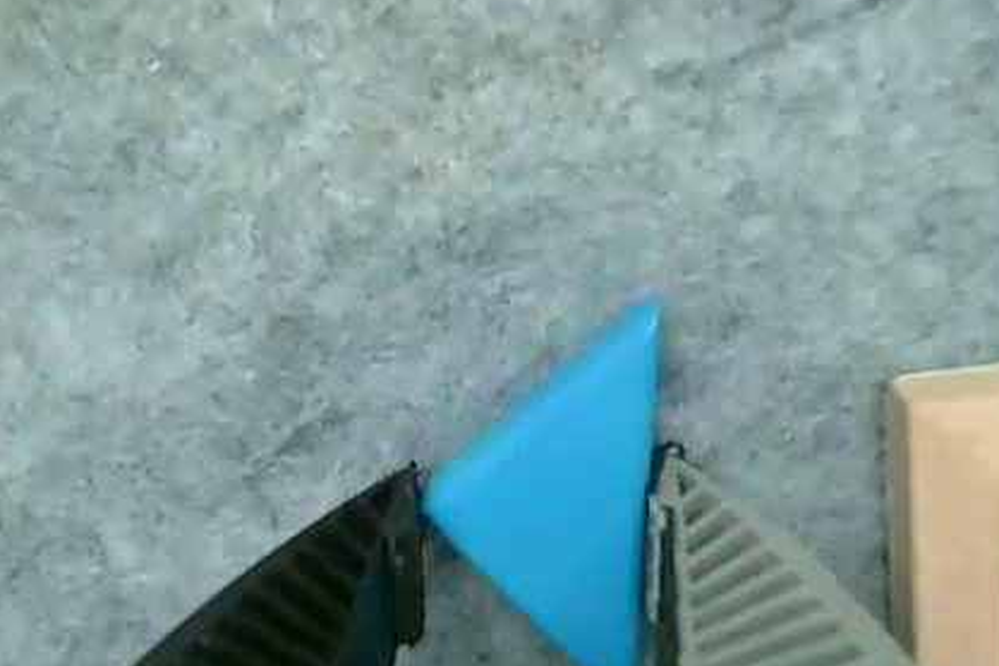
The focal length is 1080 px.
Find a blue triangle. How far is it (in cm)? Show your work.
Location: (561, 516)
Edges: (426, 487), (646, 503)
Size in the image = √((646 - 426)² + (503 - 487)²) = 221 px
True size ≈ 2.4 cm
Distance = focal length × true size / size in the image = 1080 × 2.4 / 221 = 11.7 cm
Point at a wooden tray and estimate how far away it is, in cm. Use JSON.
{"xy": [952, 516], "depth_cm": 11.4}
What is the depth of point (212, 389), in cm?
12.0
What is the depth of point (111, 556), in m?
0.129
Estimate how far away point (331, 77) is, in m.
0.109
